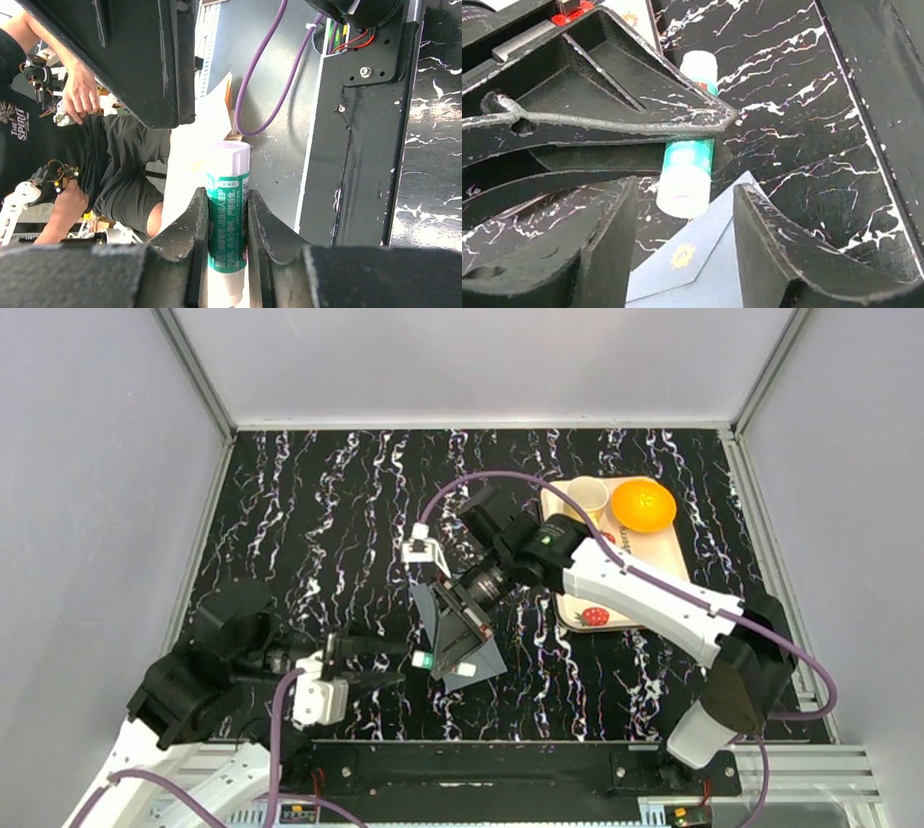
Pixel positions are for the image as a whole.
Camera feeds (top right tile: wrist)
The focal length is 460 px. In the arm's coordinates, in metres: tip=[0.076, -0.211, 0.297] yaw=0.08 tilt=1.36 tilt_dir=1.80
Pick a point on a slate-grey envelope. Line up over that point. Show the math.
Slate-grey envelope: at (676, 307)
Where the gripper would land: (889, 290)
Offset right in the picture ≈ -0.208 m
Offset up in the picture ≈ -0.003 m
Picture right, in the arm's axes = (cos(yaw), sin(yaw)) = (cos(0.08), sin(0.08)) = (0.997, 0.080)
Picture up, in the arm's axes = (-sin(yaw), cos(yaw)) = (-0.080, 0.997)
Move = offset right · picture right + offset up · picture up = -0.208 · (0.997, 0.080) + (-0.003) · (-0.080, 0.997) = (-0.207, -0.020) m
New position = tip + move = (0.076, -0.211) + (-0.207, -0.020) = (-0.131, -0.231) m
Distance to move = √((-0.207)² + (-0.020)²) = 0.208 m
Lined up before moving (within 0.02 m)? 0.208 ≥ 0.02, so no
